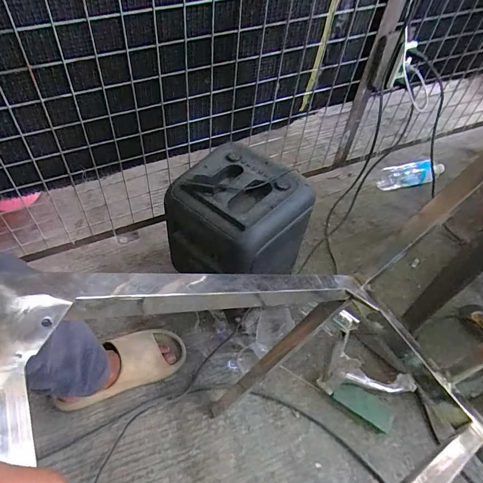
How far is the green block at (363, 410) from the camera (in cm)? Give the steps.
Edge pixels: (336, 389), (392, 426)
Physical span ≈ 14.6 cm
Span in pixels = √((392 − 336)² + (426 − 389)²) = 67 px
Focal length ≈ 350 px
Distance from the camera = focal length × physical span ÷ span in pixels = 350 × 14.6 ÷ 67 = 76.3 cm
